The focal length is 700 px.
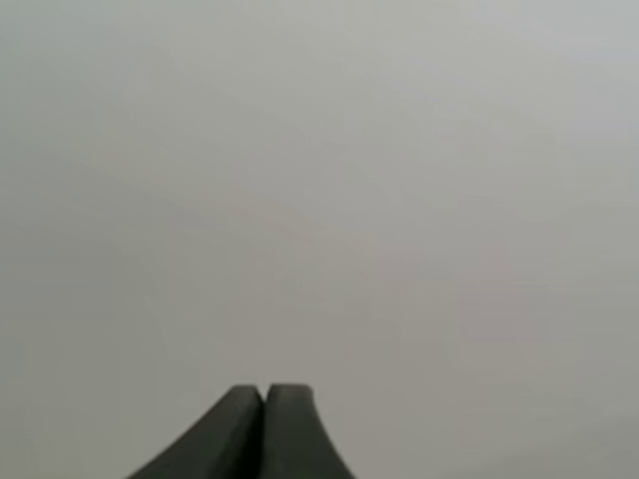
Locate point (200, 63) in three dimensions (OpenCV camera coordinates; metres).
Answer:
(-0.056, -0.084, 0.333)

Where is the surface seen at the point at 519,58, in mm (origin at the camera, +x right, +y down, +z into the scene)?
(97, -87, 331)

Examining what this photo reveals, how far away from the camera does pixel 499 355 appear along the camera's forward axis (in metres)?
0.36

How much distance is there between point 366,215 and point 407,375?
87mm

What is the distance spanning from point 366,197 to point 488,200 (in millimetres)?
62

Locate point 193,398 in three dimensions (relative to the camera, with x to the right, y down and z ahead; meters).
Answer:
(-0.065, 0.083, 0.368)

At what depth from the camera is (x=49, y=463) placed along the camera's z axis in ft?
1.24

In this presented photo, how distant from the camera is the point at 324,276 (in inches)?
14.01

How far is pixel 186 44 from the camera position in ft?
1.09

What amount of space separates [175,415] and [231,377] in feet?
0.12

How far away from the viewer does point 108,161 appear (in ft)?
1.14

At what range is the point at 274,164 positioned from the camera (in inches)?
13.45

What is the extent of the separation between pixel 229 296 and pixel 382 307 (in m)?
0.08

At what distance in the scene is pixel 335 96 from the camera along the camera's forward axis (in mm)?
332

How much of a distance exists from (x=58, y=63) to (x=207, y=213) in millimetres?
101

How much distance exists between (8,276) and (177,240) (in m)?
0.09

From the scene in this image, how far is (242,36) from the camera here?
12.92 inches

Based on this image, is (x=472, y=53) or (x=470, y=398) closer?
(x=472, y=53)

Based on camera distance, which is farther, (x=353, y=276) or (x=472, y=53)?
(x=353, y=276)

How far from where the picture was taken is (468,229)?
350 mm
